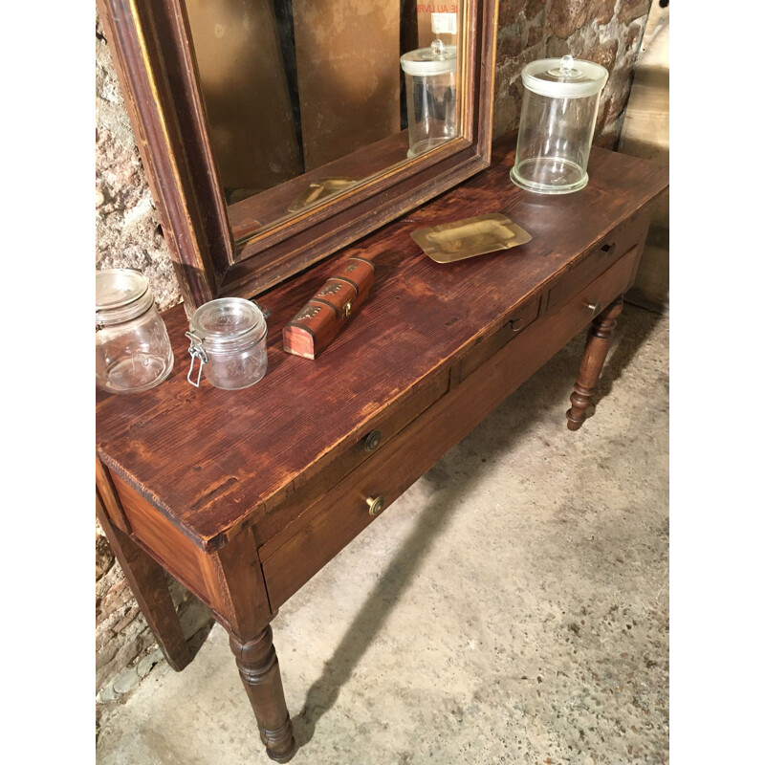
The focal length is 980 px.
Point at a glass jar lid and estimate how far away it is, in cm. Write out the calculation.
Pixel: (564, 77)
Opposite edges: (521, 76), (607, 78)
Apparent size = sqrt((607 - 521)^2 + (78 - 76)^2) = 86 px
Physical size ≈ 15.4 cm
Depth = focal length * physical size / apparent size = 980 * 15.4 / 86 = 175.5 cm
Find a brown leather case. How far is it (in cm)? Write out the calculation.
Pixel: (329, 309)
Opposite edges: (291, 352), (371, 261)
Apparent size = sqrt((371 - 291)^2 + (352 - 261)^2) = 121 px
Physical size ≈ 17.4 cm
Depth = focal length * physical size / apparent size = 980 * 17.4 / 121 = 140.9 cm
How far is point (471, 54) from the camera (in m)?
1.660
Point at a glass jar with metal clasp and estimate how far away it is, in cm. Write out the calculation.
Pixel: (129, 334)
Opposite edges: (119, 269), (138, 391)
Apparent size = sqrt((138 - 119)^2 + (391 - 269)^2) = 123 px
Physical size ≈ 17.2 cm
Depth = focal length * physical size / apparent size = 980 * 17.2 / 123 = 137.0 cm
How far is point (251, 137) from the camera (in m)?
1.416
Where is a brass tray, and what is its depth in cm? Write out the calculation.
Pixel: (469, 237)
Opposite edges: (418, 244), (526, 231)
Apparent size = sqrt((526 - 418)^2 + (244 - 231)^2) = 109 px
Physical size ≈ 17.8 cm
Depth = focal length * physical size / apparent size = 980 * 17.8 / 109 = 160.0 cm
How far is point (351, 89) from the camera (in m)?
1.538
